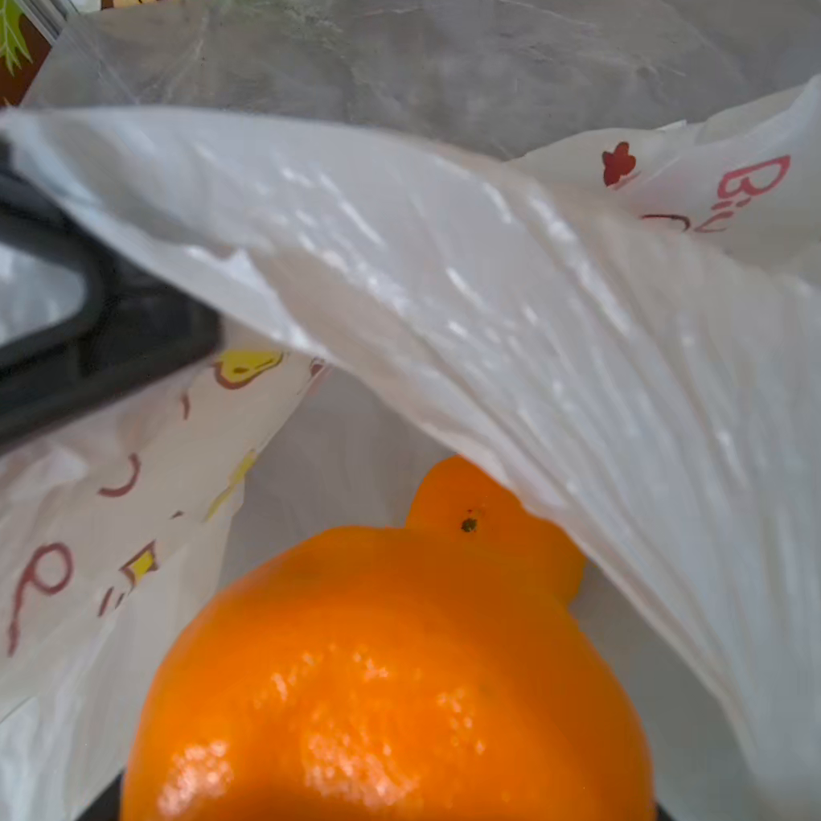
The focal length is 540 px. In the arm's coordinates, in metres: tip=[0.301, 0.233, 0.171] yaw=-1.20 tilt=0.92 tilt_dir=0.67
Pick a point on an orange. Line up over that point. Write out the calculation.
Orange: at (385, 728)
Where the gripper would land: (372, 766)
Gap right in the picture ~ 0.016 m
Gap up in the picture ~ 0.007 m
Picture right, in the arm's axes = (cos(yaw), sin(yaw)) = (cos(-1.20), sin(-1.20)) = (0.362, -0.932)
Picture up, in the arm's axes = (-sin(yaw), cos(yaw)) = (0.932, 0.362)
Move = gap right * picture right + gap up * picture up = 0.016 * (0.362, -0.932) + 0.007 * (0.932, 0.362) = (0.012, -0.012) m
Target = tip + move = (0.301, 0.233) + (0.012, -0.012) = (0.313, 0.221) m
Distance to move = sqrt(0.012**2 + (-0.012)**2) = 0.017 m
Already lined up (within 0.02 m)? 0.017 < 0.02, so yes
